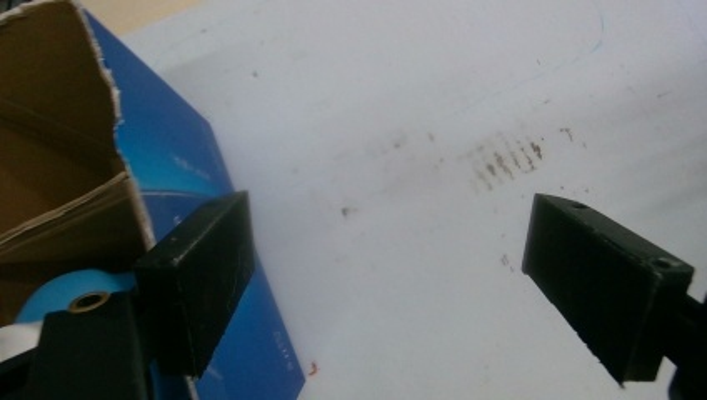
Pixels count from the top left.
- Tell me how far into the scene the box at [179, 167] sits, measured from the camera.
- about 21.7 cm
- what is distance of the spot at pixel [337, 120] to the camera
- about 33.2 cm
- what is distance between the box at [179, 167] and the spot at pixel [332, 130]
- about 14.9 cm
